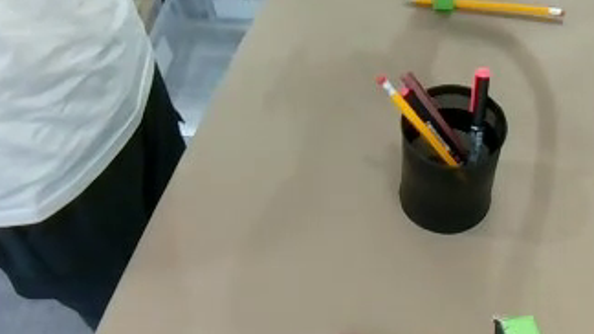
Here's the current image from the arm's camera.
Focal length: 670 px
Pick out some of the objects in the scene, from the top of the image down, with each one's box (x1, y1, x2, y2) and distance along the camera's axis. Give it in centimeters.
- black pen: [468, 68, 490, 165]; 50.8 cm
- black pencil cup: [400, 84, 508, 233]; 52.9 cm

